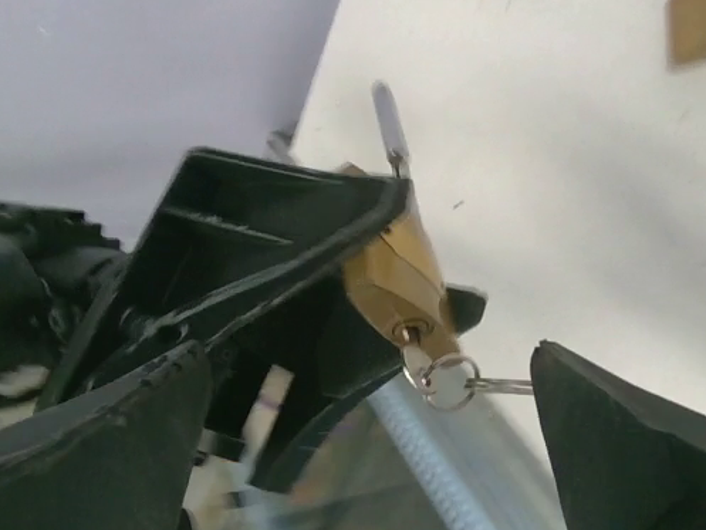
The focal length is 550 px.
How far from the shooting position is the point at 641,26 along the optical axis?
0.367 meters

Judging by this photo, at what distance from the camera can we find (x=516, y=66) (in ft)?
1.501

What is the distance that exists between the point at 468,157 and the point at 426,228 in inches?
3.16

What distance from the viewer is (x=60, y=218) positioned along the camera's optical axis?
303 mm

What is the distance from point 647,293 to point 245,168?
0.943 ft

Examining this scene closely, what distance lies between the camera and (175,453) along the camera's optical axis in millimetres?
121

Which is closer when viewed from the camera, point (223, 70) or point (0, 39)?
point (0, 39)

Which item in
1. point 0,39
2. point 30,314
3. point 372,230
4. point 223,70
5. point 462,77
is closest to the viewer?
point 372,230

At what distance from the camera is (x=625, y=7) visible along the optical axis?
378mm

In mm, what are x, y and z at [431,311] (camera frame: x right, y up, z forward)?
(25, -15, 173)

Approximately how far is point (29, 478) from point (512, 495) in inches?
17.00

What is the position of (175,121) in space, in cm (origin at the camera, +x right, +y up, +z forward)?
(-24.6, 19.9, 78.5)

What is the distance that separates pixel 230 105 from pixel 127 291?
67.9 cm

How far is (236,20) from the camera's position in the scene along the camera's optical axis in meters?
0.744

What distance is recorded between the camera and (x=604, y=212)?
382mm

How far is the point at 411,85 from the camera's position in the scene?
1.879ft

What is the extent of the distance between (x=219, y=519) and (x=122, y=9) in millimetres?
749

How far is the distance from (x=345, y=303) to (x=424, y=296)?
76mm

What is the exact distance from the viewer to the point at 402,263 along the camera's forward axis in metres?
0.173

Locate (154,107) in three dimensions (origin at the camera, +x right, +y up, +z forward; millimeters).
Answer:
(-267, 212, 761)

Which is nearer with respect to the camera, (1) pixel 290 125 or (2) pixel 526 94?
(2) pixel 526 94

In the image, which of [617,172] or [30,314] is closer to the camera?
[30,314]

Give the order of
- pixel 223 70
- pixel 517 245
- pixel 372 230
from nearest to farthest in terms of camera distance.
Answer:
1. pixel 372 230
2. pixel 517 245
3. pixel 223 70
